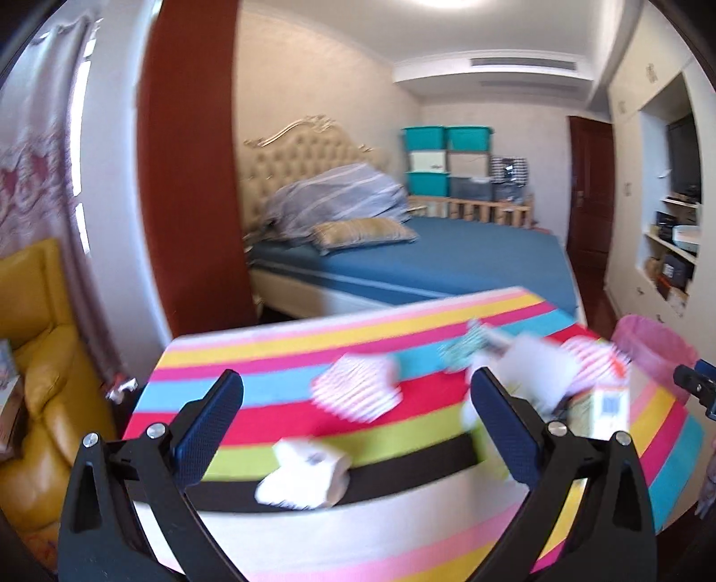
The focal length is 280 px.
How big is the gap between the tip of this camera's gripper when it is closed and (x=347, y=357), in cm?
21.9

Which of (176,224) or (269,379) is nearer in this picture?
(269,379)

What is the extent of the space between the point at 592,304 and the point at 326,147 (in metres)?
2.984

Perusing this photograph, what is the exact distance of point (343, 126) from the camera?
251.3 cm

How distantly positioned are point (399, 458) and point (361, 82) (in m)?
3.567

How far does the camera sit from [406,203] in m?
2.426

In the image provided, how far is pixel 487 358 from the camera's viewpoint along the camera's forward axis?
299mm

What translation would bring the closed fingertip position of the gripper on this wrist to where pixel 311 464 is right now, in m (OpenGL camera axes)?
(-0.038, -0.103, -0.062)

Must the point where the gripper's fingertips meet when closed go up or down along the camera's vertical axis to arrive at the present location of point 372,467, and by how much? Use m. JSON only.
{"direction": "down", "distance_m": 0.137}

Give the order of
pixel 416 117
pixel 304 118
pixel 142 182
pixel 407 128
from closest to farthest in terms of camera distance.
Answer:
pixel 142 182 < pixel 304 118 < pixel 407 128 < pixel 416 117

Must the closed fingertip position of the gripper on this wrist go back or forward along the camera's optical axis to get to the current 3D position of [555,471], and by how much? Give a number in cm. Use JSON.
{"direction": "back", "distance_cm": 8.5}

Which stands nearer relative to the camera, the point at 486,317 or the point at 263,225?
the point at 486,317

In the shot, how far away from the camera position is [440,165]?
3.230 metres

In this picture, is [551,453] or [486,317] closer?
[551,453]

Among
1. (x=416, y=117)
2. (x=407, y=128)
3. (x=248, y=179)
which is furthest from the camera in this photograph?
(x=416, y=117)

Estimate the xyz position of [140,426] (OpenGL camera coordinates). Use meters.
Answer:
(-0.299, -0.180, -0.257)

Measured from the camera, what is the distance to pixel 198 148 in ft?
1.737

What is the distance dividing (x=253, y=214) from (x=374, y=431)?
6.199ft

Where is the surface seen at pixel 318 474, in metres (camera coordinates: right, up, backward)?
(-0.032, -0.144, -0.187)

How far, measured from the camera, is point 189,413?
71 mm

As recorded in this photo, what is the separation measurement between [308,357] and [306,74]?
2.730 m

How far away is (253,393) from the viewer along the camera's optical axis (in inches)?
13.31

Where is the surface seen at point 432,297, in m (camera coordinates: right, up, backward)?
(0.302, -0.008, -1.107)

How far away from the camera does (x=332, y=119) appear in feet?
7.826

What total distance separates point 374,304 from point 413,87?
379.2 cm

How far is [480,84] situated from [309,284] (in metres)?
3.769

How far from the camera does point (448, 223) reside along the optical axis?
7.150 ft
